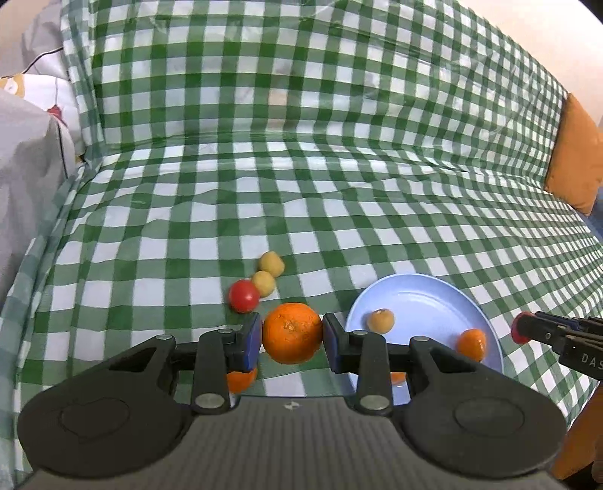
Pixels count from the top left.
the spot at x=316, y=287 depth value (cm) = 31
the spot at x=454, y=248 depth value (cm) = 39
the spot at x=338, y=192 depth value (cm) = 42
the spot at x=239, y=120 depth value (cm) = 46
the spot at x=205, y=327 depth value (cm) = 25
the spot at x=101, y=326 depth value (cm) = 22
